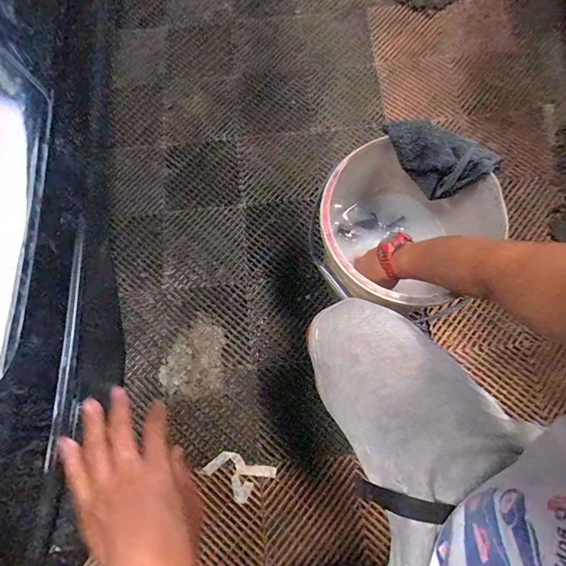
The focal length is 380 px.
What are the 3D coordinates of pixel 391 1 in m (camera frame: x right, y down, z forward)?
(0.309, -0.803, 1.088)

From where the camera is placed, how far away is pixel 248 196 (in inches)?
39.19

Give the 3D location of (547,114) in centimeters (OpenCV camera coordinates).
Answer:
(72.7, -46.3, 105.0)

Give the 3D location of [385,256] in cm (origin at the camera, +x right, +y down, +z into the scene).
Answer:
(18.0, -4.6, 66.8)

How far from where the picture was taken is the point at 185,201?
0.98 m

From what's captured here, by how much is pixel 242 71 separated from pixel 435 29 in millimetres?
578

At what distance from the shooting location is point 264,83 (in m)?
1.09

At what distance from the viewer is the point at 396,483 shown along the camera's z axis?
50.0cm

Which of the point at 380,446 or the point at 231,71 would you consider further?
the point at 231,71

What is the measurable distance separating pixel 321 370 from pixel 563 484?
0.30m

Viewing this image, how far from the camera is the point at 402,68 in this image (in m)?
1.04

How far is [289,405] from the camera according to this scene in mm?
842

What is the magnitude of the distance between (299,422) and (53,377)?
54.2 cm

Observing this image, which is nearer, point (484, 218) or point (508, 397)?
point (484, 218)

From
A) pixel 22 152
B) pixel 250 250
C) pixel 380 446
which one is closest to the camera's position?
pixel 22 152

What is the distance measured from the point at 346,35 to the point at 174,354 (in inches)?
39.78

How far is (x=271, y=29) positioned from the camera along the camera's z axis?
3.692 feet

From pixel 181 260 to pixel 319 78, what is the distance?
64.4 cm

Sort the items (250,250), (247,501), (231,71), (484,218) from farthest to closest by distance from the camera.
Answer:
(231,71) > (250,250) > (247,501) > (484,218)

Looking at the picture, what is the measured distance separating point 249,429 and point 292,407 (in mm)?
104

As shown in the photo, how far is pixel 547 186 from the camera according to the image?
929 mm

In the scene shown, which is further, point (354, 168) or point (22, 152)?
point (354, 168)

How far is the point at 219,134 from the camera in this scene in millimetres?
1035
